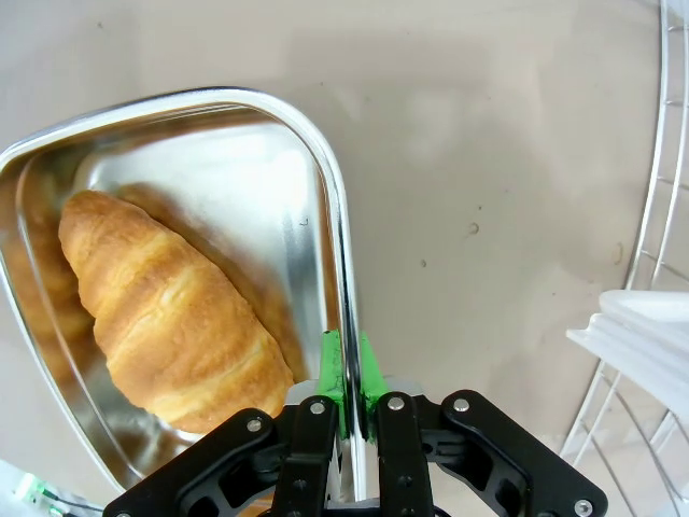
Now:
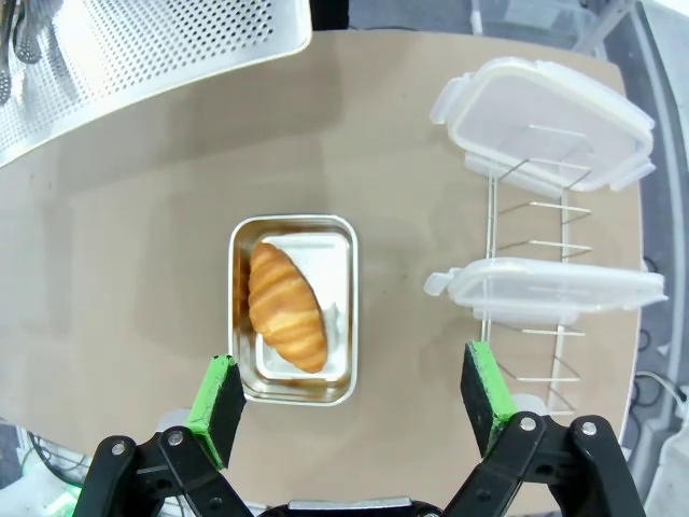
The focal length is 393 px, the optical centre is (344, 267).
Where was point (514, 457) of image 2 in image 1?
on the gripper
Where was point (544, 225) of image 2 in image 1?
out of view
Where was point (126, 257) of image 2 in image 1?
out of view
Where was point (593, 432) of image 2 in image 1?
on the gripper
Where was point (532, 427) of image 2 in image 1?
on the gripper
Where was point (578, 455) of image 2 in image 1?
on the gripper
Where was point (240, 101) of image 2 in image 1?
out of view
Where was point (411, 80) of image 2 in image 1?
out of view
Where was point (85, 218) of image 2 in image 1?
out of view
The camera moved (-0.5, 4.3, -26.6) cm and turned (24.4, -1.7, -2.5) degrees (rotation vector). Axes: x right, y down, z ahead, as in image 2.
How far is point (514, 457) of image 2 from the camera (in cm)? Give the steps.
In image 1: it moves with the camera, so can't triangulate
Depth: about 7.8 cm
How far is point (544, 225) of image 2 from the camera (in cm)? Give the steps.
In image 1: out of view, so can't triangulate
Depth: about 40.2 cm
